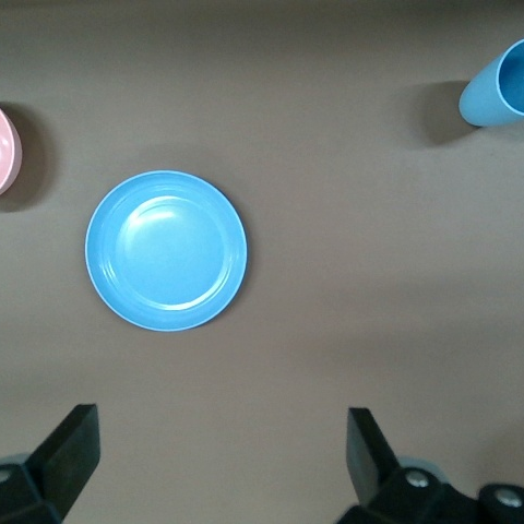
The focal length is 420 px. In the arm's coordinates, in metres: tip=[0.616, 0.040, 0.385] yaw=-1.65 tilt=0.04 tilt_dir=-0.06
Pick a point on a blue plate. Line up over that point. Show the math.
Blue plate: at (166, 246)
Where the gripper would land: (244, 287)
Offset right in the picture ~ -0.098 m
Offset up in the picture ~ 0.055 m
Picture right, in the arm's axes = (cos(yaw), sin(yaw)) = (cos(-1.65), sin(-1.65)) = (-0.079, -0.997)
Picture up, in the arm's axes = (-sin(yaw), cos(yaw)) = (0.997, -0.079)
Move = offset right * picture right + offset up * picture up = -0.098 * (-0.079, -0.997) + 0.055 * (0.997, -0.079) = (0.063, 0.093) m
Goal = tip + move = (0.616, 0.040) + (0.063, 0.093) = (0.679, 0.133) m
Distance to move = sqrt(0.063**2 + 0.093**2) = 0.112 m
Lined up before moving (within 0.02 m)? 0.112 >= 0.02, so no
